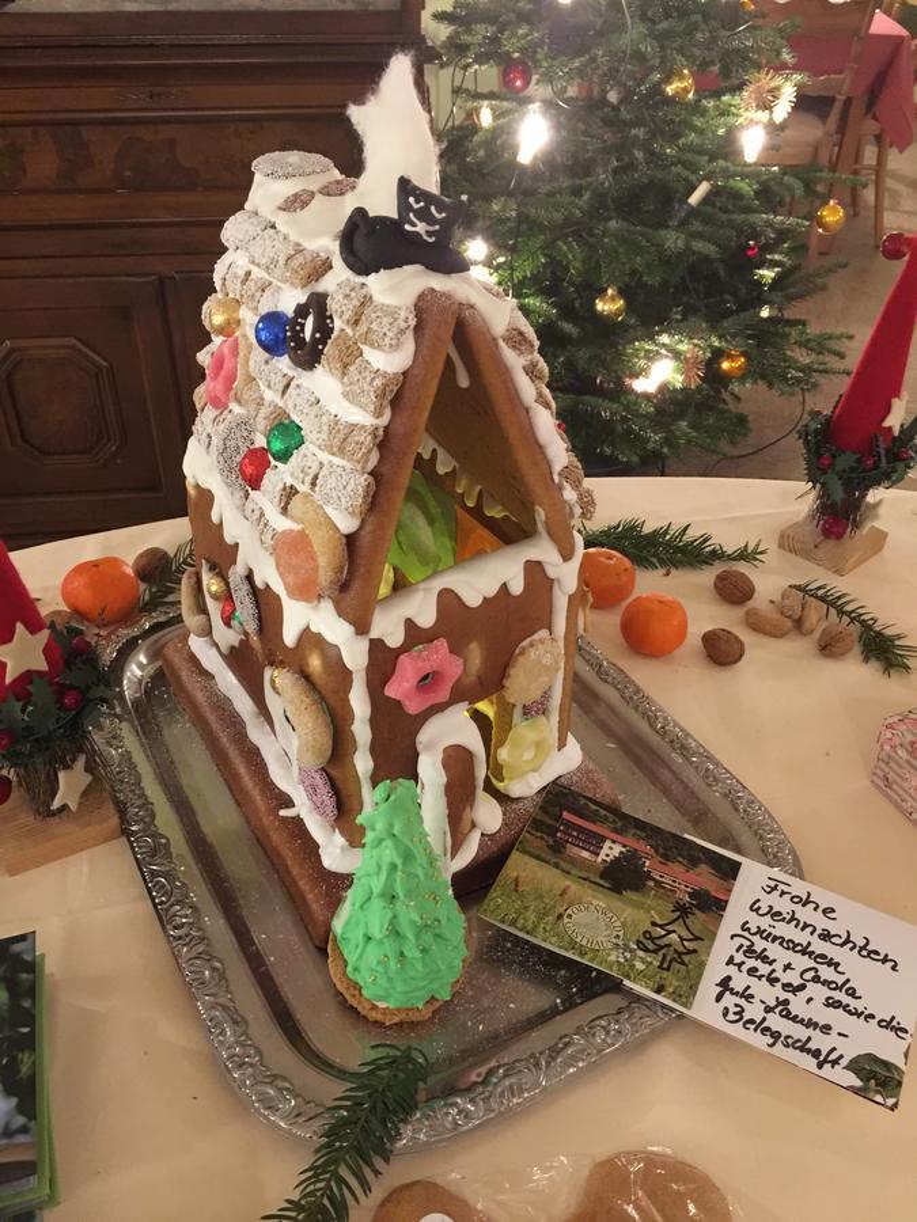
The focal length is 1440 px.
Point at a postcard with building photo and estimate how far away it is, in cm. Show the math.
Position in the image: (616, 894)
Endpoints: (512, 853), (713, 934)
Span in pixels = sqrt((713 - 512)**2 + (934 - 853)**2) = 217 px
Real span ~ 11.1 cm
Depth = focal length * real span / span in pixels = 1440 * 11.1 / 217 = 73.7 cm
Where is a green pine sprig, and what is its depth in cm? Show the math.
Position in the image: (670, 546)
Endpoints: (584, 535), (764, 557)
Span in pixels = sqrt((764 - 584)**2 + (557 - 535)**2) = 181 px
Real span ~ 12.4 cm
Depth = focal length * real span / span in pixels = 1440 * 12.4 / 181 = 98.7 cm
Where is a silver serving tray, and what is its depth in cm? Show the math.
Position in the image: (287, 971)
Endpoints: (151, 895), (798, 868)
Span in pixels = sqrt((798 - 151)**2 + (895 - 868)**2) = 648 px
Real span ~ 32.4 cm
Depth = focal length * real span / span in pixels = 1440 * 32.4 / 648 = 72.0 cm
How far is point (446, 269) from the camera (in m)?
0.627
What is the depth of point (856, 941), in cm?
71.1
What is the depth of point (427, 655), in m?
0.679
